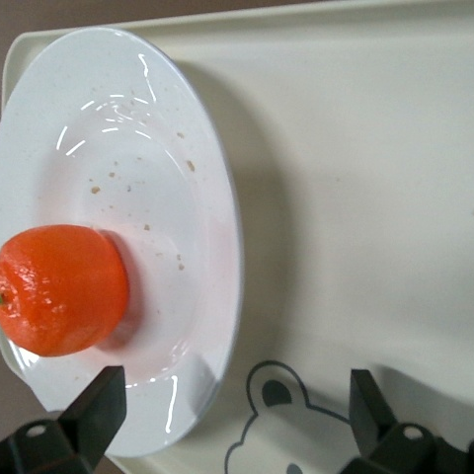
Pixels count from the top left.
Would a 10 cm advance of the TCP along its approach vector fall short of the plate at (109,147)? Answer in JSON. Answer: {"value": false}
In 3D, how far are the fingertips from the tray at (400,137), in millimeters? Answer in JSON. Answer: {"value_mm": 117}
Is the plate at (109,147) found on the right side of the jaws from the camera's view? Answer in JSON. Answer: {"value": false}
